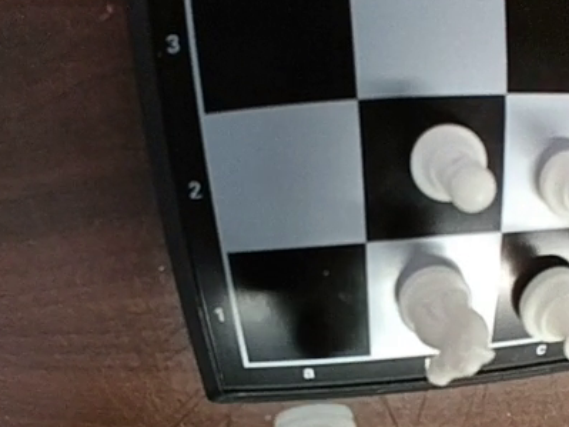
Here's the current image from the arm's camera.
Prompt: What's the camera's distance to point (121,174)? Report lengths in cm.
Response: 12.1 cm

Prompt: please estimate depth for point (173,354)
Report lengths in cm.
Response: 14.0 cm

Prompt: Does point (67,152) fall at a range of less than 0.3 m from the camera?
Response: yes

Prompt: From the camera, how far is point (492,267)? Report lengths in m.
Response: 0.105 m

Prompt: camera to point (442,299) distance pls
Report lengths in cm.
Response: 9.6 cm

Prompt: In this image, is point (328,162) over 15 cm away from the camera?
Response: no

